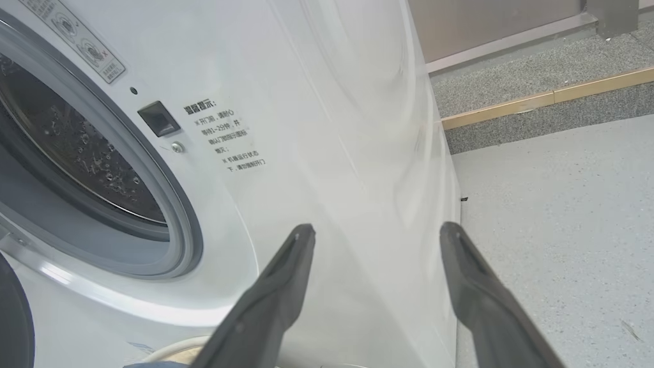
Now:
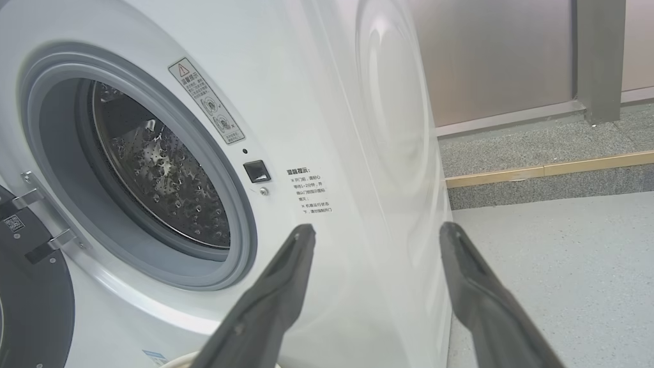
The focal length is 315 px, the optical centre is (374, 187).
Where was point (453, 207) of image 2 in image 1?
[453, 151]
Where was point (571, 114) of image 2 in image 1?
[581, 29]
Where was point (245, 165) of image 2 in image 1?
[141, 112]
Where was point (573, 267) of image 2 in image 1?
[593, 203]
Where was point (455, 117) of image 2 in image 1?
[448, 50]
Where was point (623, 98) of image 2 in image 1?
[641, 4]
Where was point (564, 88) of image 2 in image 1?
[571, 0]
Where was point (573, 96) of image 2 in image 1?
[582, 8]
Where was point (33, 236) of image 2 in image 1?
out of view
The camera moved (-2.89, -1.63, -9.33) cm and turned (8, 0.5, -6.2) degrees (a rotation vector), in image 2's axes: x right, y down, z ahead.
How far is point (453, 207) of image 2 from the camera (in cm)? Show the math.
Same point in image 1: (453, 151)
Lens distortion: small
Corrected for the turn = (453, 151) rotated by (-8, -0.5, 6.2) degrees = (451, 204)
Shift in y = 204 − 207 = -3 px, too small to triangulate
Depth by eye ≈ 96.7 cm
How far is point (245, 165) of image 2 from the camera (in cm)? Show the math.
Same point in image 1: (141, 112)
Lens distortion: small
Corrected for the turn = (141, 112) rotated by (-8, -0.5, 6.2) degrees = (150, 133)
Shift in x = 150 − 245 = -95 px
Pixels from centre = 150 − 374 = -224 px
Depth = (focal length × move right − pixels from centre × move ahead) ÷ shift = (315 × (-2.89) − (-224) × (-9.33)) ÷ (-95) = (-910.35 − 2089.92) ÷ (-95) = -3000.27 ÷ (-95) = 31.6 cm
